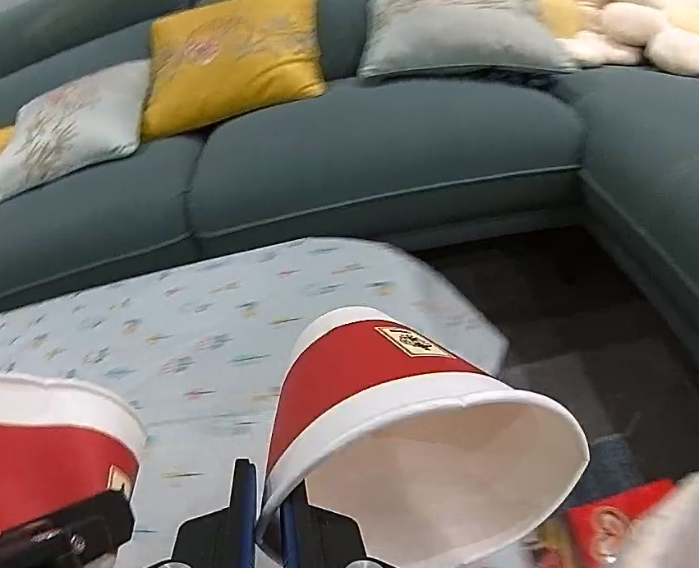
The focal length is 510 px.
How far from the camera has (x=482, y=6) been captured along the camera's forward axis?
94.8cm

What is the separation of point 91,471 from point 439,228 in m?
0.82

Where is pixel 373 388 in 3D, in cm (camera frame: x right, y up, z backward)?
(0.5, -2.3, -11.0)

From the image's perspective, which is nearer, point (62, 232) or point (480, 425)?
point (480, 425)

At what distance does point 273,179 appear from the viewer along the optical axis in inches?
32.01

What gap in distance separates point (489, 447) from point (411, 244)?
80.6 cm

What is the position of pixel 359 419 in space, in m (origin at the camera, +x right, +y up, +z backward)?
(0.002, -0.027, -0.100)

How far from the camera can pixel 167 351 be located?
34.2 cm

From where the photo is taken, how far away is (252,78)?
0.98m

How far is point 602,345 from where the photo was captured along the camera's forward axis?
890mm

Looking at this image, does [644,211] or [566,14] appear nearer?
[644,211]

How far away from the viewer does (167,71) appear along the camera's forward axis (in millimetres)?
1061

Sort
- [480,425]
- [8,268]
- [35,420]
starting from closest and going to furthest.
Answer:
[480,425], [35,420], [8,268]

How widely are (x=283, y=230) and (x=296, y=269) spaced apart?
0.43 m

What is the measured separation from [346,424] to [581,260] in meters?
1.16

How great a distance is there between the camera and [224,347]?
335 millimetres

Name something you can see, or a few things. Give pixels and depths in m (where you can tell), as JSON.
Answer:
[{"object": "green sofa", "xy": [349, 160], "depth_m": 0.816}, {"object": "red-and-white paper cup", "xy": [398, 431]}, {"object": "creased cup", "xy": [29, 440], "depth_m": 0.144}, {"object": "flowered tablecloth", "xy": [119, 333], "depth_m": 0.373}]

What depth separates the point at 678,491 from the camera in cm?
23.1
